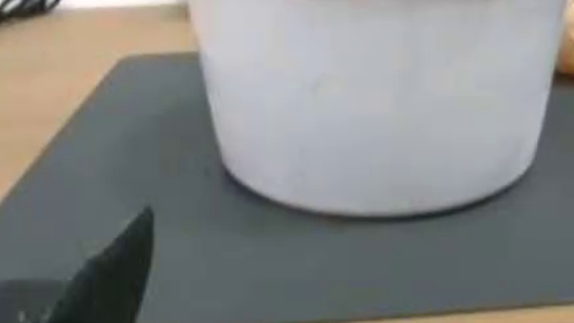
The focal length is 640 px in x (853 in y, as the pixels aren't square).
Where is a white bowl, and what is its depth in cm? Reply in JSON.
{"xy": [376, 53], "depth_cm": 29.5}
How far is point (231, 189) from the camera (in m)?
0.376
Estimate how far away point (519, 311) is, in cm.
28.5
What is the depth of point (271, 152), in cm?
33.0
